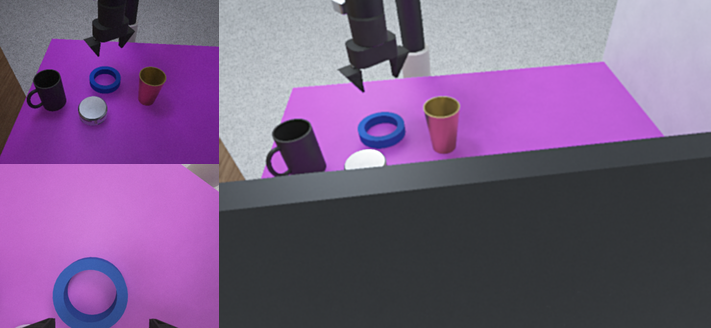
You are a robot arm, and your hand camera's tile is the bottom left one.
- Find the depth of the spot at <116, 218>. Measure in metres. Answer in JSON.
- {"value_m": 0.252}
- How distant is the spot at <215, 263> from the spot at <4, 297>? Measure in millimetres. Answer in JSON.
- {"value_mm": 334}
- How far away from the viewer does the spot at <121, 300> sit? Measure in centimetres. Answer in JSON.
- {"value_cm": 23.4}
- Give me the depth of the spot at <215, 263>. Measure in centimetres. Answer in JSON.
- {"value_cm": 25.7}
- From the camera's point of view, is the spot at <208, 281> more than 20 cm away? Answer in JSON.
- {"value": true}
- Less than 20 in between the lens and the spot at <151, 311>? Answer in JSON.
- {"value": true}
